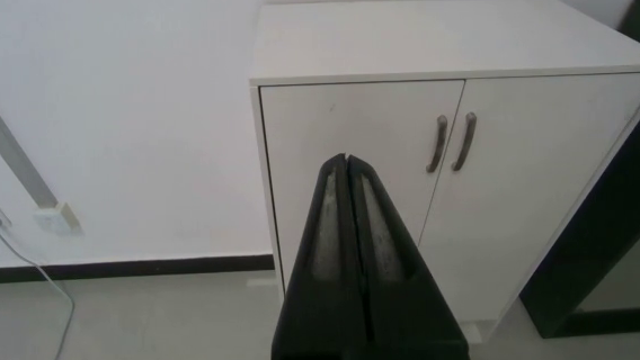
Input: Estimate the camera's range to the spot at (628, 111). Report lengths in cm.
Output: 45.7 cm.
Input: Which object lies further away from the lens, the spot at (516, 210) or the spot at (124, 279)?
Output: The spot at (124, 279).
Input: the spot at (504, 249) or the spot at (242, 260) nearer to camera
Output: The spot at (504, 249).
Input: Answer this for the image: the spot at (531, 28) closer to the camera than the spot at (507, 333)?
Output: Yes.
